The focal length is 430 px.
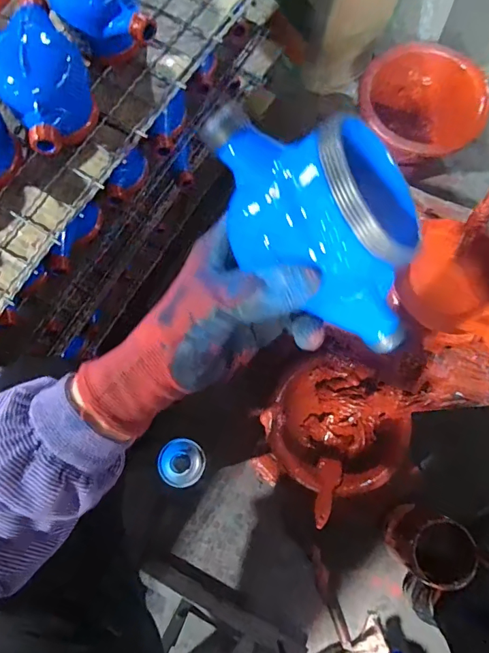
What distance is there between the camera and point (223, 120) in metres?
0.204

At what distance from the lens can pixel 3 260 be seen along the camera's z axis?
0.420 metres

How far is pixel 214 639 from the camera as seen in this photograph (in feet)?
2.286

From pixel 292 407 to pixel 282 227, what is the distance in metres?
0.574

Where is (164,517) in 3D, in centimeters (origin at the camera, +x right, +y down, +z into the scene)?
(-13.5, 32.1, 73.2)

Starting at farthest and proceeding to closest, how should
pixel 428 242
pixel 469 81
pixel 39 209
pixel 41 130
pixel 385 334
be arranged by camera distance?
pixel 469 81 > pixel 428 242 > pixel 39 209 > pixel 41 130 > pixel 385 334

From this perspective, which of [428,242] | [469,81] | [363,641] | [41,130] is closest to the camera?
[41,130]

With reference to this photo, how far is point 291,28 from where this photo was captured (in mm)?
799

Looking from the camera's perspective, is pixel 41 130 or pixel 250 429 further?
pixel 250 429

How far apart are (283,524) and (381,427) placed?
0.232 metres

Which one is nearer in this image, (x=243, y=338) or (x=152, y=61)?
(x=243, y=338)

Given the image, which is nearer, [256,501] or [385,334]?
[385,334]

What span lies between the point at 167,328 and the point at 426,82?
2.726ft

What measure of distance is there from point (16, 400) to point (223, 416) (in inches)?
20.81

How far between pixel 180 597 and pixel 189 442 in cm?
26.5

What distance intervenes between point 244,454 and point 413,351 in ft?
1.142

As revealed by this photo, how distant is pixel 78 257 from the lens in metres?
0.518

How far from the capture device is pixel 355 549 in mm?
714

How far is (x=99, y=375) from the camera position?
253 mm

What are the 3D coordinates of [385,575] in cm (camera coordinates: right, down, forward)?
(23.1, 40.8, 71.1)

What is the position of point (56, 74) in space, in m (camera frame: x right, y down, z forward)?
(-0.171, -0.229, 0.395)

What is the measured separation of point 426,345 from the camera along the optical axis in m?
0.514

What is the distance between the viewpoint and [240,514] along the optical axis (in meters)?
0.731
